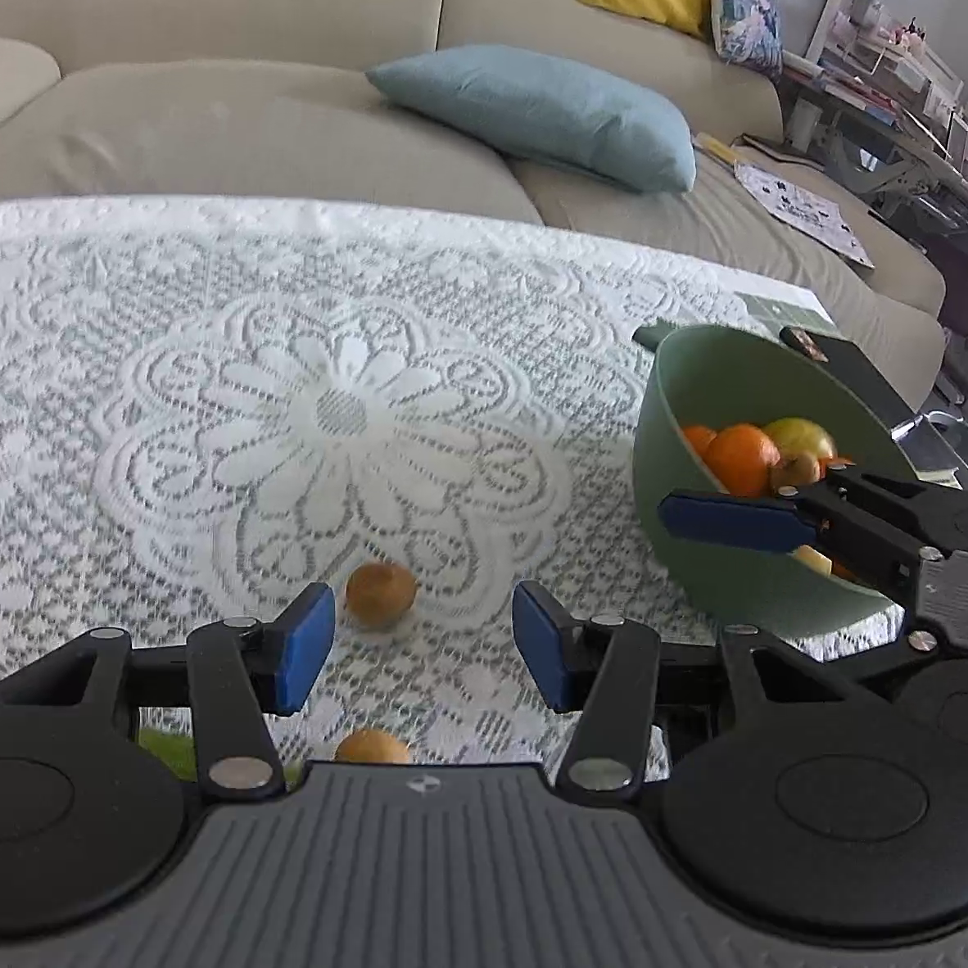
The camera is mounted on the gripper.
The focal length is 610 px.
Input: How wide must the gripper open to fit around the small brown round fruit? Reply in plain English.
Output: That'd be about 28 millimetres.
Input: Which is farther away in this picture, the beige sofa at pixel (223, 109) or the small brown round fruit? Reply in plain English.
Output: The beige sofa is the more distant one.
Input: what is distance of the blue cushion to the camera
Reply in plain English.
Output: It's 685 millimetres away.
